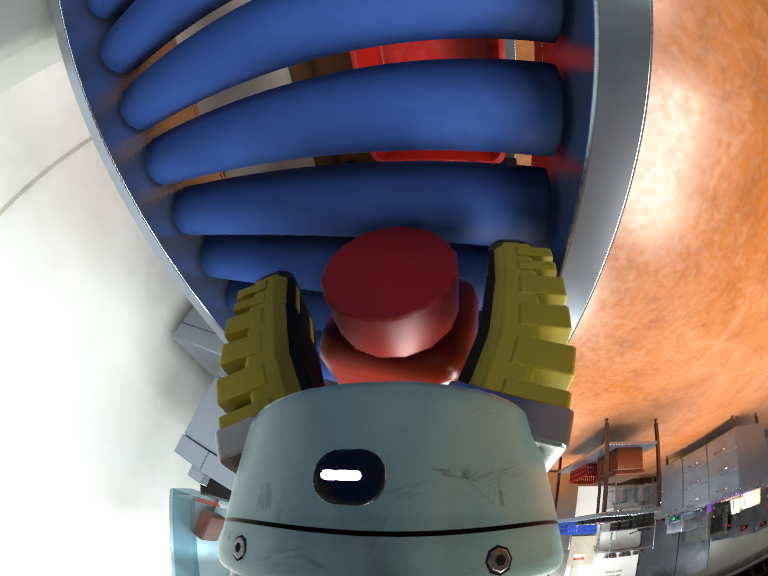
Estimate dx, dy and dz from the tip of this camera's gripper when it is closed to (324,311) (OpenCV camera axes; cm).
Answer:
(-4.9, 1.4, 10.8)

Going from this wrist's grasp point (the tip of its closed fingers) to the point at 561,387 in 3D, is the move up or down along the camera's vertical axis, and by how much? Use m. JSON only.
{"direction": "down", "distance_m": 0.019}

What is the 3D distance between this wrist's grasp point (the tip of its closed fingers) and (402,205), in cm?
4.5

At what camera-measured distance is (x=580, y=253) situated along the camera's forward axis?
9.7 centimetres

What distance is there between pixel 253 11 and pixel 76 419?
65.6cm

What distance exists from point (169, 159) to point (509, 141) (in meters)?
0.20

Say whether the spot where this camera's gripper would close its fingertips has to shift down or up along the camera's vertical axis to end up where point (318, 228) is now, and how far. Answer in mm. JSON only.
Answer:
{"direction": "up", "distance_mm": 36}

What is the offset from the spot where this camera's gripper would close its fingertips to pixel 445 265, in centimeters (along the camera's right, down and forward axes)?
(2.0, -1.2, -0.6)

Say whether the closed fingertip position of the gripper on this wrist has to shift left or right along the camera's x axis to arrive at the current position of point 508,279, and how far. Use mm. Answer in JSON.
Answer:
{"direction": "right", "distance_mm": 35}

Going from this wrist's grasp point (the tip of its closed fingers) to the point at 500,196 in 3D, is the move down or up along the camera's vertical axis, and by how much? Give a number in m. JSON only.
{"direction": "up", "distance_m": 0.043}

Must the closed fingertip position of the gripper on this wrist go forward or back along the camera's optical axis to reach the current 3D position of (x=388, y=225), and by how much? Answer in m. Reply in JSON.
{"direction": "forward", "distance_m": 0.025}

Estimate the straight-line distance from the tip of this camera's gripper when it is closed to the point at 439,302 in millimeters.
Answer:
22

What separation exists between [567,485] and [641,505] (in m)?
1.70

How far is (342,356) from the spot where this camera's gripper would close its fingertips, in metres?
0.04

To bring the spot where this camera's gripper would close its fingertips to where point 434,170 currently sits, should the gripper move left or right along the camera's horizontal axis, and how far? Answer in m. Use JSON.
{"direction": "right", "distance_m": 0.020}

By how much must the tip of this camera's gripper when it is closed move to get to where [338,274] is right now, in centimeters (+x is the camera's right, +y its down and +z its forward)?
(-2.2, -0.9, 0.2)

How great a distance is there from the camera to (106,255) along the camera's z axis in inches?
14.91

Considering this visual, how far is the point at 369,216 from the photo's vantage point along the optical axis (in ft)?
0.47

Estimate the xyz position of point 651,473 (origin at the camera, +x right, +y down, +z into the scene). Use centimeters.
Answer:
(468.1, 324.6, 304.4)

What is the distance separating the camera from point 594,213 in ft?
0.28
